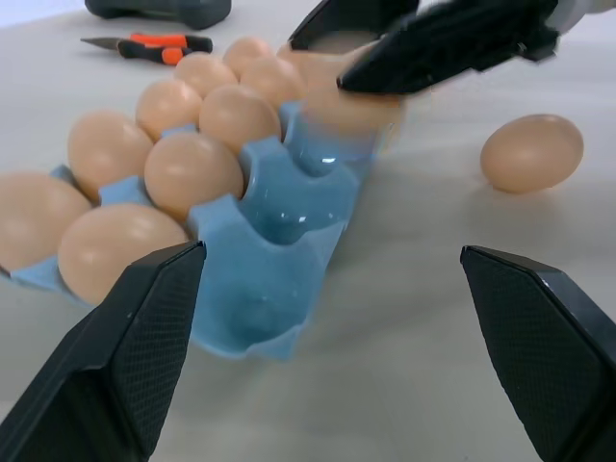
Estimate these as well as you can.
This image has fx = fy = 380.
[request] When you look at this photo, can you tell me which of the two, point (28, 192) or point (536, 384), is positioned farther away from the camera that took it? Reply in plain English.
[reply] I think point (28, 192).
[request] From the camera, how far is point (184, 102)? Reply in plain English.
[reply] It's about 18.6 centimeters away.
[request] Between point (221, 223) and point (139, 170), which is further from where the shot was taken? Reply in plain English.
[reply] Point (139, 170), I'd say.
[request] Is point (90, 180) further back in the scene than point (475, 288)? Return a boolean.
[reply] true
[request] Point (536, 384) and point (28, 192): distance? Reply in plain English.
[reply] ~17.0 centimeters
